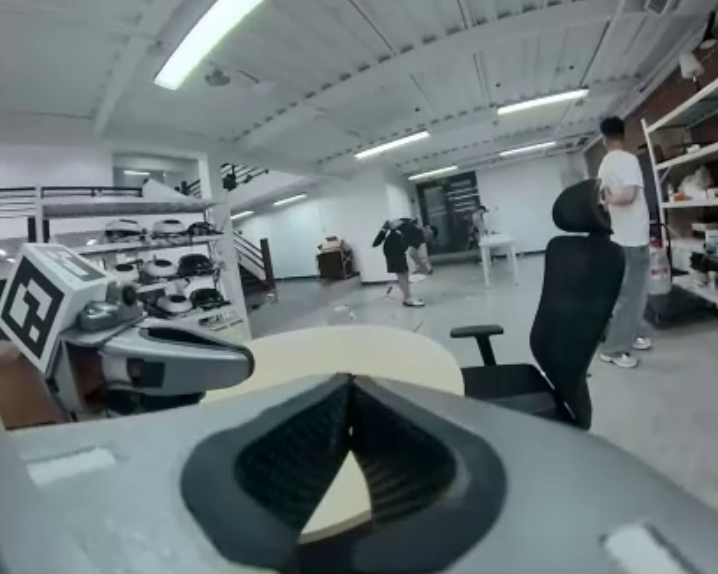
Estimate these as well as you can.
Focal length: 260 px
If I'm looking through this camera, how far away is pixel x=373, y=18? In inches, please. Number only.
56.1

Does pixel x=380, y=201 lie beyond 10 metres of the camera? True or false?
False

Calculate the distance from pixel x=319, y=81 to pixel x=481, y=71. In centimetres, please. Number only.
182.7

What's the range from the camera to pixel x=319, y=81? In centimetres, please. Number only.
219.4

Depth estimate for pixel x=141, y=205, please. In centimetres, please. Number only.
204.1

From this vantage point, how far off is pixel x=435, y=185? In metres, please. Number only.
4.950

